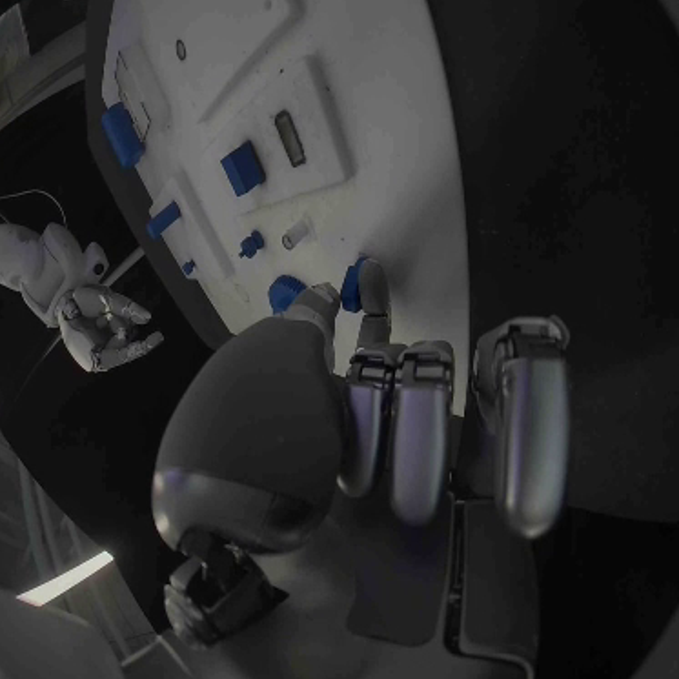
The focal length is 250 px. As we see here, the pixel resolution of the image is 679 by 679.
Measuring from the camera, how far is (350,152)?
0.363ft

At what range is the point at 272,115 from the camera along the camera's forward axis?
0.107m

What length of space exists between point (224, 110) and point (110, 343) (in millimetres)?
304

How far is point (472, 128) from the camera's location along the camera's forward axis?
8.1 cm

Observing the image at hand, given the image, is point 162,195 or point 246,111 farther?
point 162,195

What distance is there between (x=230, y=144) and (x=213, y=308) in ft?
1.142

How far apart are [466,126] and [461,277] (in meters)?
0.061

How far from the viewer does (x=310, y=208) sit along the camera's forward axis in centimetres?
15.0

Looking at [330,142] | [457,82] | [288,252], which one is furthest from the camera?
[288,252]

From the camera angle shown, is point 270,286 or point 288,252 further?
point 270,286

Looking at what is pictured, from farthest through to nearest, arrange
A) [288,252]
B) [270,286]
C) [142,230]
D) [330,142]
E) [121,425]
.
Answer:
1. [121,425]
2. [142,230]
3. [270,286]
4. [288,252]
5. [330,142]

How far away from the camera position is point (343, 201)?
0.133m

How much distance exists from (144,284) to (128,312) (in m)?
1.357

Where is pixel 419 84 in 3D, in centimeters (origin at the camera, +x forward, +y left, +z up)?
(7.5, -3.3, 7.9)

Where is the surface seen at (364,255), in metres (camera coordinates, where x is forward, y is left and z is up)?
(0.151, -0.016, 0.041)

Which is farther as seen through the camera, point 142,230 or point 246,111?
point 142,230

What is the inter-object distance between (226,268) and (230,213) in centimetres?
7.1

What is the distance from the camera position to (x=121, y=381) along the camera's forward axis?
100.9cm

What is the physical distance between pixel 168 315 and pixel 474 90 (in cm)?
168.7

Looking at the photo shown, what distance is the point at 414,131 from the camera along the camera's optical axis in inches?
3.50

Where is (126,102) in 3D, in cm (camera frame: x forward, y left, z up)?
(14.7, 21.3, 18.9)

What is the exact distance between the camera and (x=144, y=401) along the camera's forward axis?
43.79 inches

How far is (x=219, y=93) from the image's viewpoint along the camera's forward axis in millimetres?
111
